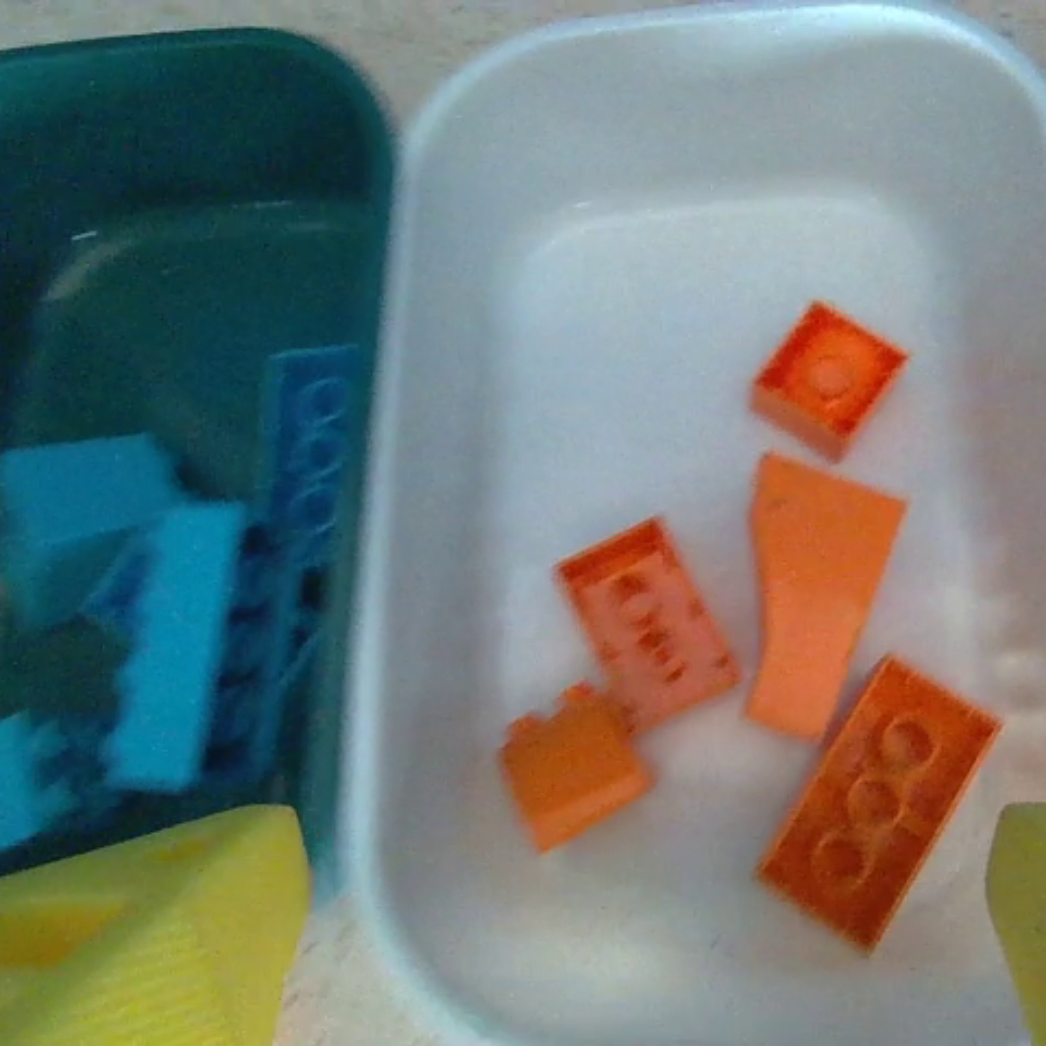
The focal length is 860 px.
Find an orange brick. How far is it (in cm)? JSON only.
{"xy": [844, 859], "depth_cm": 20.0}
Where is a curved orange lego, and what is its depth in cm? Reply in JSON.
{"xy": [826, 528], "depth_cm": 20.7}
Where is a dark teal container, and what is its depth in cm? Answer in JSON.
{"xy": [162, 208], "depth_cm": 27.7}
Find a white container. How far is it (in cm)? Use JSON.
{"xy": [637, 190], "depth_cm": 25.7}
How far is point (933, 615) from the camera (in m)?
0.230
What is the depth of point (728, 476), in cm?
24.6
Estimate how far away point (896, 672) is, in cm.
20.9
